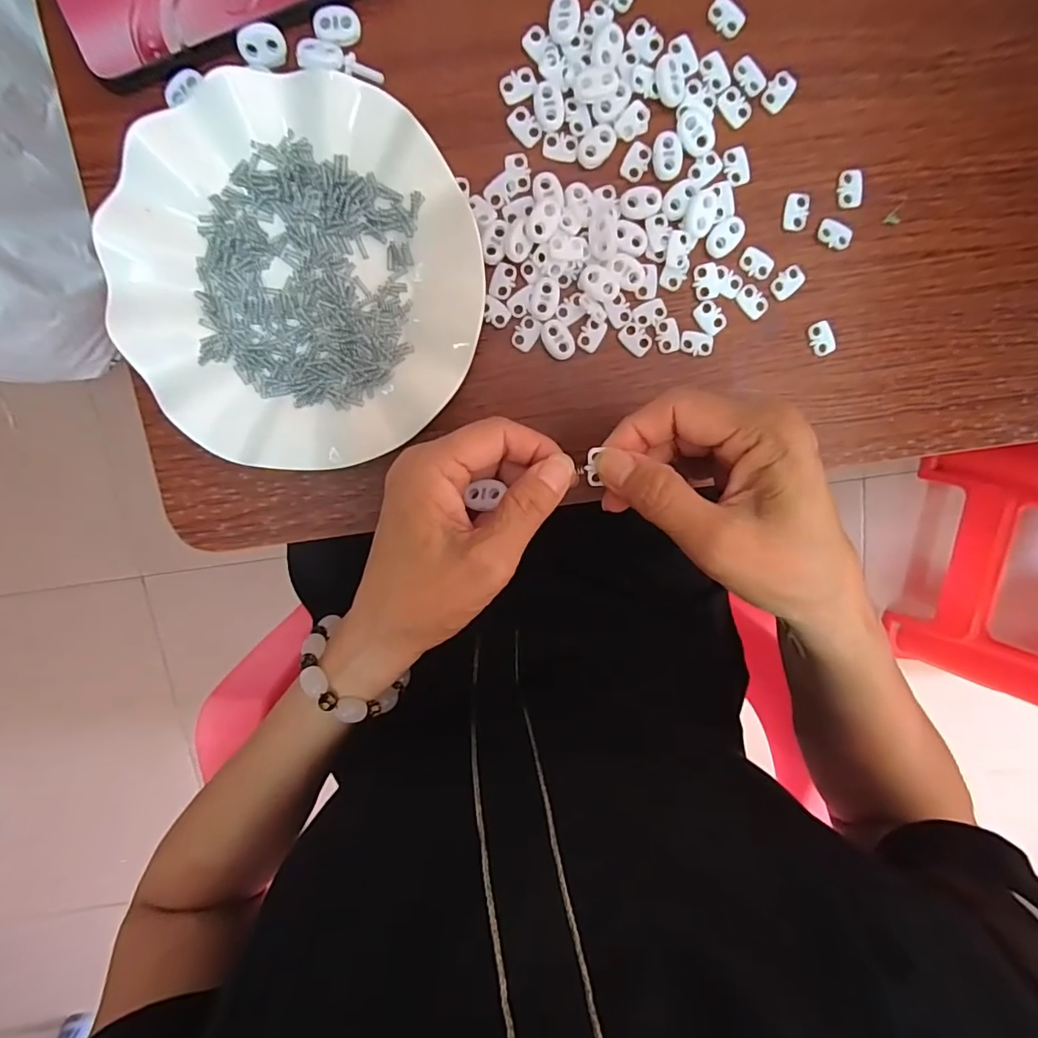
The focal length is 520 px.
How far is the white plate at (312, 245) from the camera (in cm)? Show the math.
Edge pixels: (289, 71), (287, 471)
Real span ≈ 20.9 cm
Apparent span = √((289 - 287)² + (471 - 71)²) = 400 px
Depth = focal length · real span / apparent span = 520 · 20.9 / 400 = 27.2 cm
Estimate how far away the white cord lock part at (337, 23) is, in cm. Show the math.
Edge pixels: (312, 26), (361, 26)
Real span ≈ 2.5 cm
Apparent span = 361 - 312 = 49 px
Depth = focal length · real span / apparent span = 520 · 2.5 / 49 = 26.5 cm
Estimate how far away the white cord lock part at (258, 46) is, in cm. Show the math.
Edge pixels: (236, 46), (287, 46)
Real span ≈ 2.5 cm
Apparent span = 287 - 236 = 51 px
Depth = focal length · real span / apparent span = 520 · 2.5 / 51 = 25.5 cm
